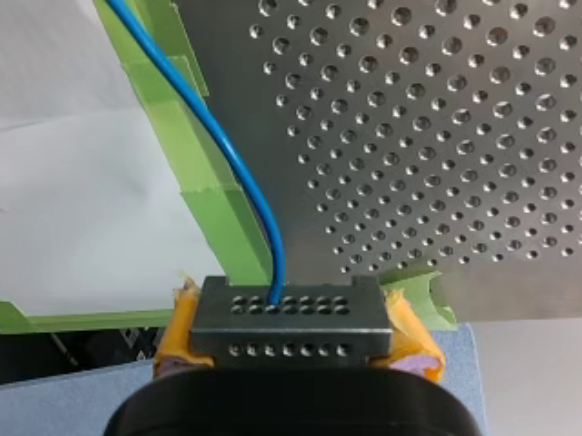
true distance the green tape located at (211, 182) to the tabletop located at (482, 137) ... 166 millimetres
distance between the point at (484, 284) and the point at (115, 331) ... 739 millimetres
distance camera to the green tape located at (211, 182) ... 355 millimetres
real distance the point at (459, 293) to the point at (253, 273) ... 150 millimetres
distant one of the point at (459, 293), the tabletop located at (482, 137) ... the point at (459, 293)
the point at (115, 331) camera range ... 951 millimetres
